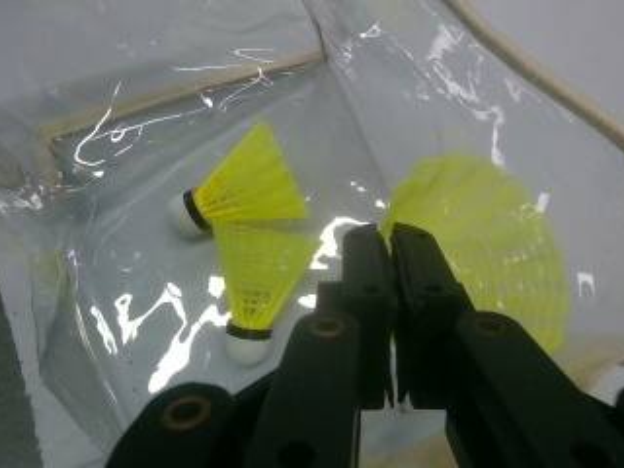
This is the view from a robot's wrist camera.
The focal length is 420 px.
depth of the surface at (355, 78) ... 321mm
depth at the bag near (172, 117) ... 290mm
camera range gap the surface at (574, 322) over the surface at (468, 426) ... 230mm
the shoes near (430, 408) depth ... not found
